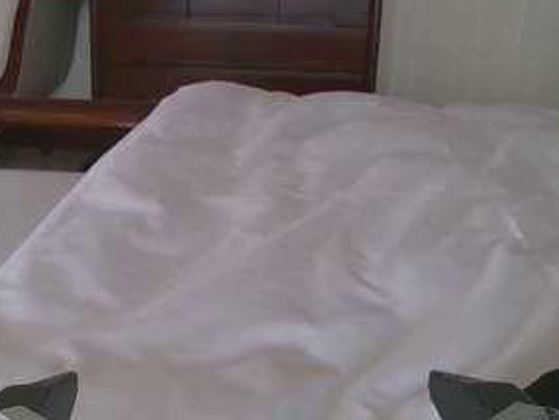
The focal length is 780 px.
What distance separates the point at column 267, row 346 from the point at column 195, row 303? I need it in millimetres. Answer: I get 76 millimetres.
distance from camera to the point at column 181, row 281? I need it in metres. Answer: Somewhere near 0.636 metres.
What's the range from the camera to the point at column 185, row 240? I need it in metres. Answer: Around 0.734 metres.
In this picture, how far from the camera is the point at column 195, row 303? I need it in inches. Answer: Roughly 23.3 inches.
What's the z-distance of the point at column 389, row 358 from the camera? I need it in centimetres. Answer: Approximately 55.8 centimetres.
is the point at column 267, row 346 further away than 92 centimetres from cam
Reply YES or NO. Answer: NO
